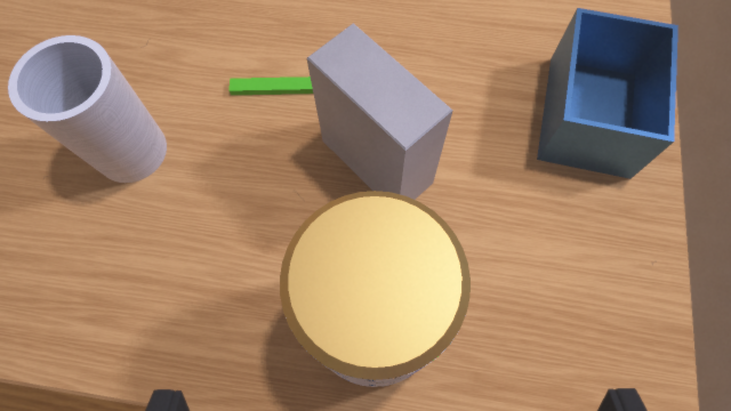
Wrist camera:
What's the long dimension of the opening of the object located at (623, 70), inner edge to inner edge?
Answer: 2.9 in
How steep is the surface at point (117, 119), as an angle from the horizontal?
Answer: 88°
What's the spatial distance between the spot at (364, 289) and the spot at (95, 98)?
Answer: 6.8 in
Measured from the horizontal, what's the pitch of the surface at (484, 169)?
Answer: 0°
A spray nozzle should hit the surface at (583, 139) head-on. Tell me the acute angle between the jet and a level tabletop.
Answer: 0°
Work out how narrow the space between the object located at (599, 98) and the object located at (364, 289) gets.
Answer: 4.3 in
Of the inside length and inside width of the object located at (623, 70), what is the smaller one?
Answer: 2.1 in
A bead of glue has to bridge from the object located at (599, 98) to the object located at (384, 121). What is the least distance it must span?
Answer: 2.8 in
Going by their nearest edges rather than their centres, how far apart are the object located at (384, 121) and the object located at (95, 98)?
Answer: 4.0 in
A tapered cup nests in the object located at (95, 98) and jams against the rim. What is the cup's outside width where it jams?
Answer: 1.7 in
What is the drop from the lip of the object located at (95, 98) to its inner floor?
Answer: 3.2 in
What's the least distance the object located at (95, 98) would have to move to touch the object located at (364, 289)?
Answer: 5.2 in
